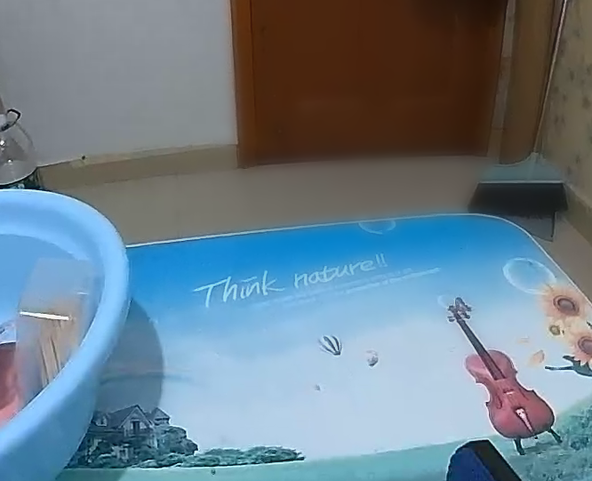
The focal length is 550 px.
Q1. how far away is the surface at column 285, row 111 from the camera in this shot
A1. 172 centimetres.

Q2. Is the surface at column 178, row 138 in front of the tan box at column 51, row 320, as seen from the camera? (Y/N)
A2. N.

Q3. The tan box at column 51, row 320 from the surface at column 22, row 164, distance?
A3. 150 centimetres.

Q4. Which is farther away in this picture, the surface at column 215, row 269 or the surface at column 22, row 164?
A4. The surface at column 22, row 164.

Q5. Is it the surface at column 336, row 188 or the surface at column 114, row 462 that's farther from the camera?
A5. The surface at column 336, row 188.

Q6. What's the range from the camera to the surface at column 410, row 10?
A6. 160 centimetres.

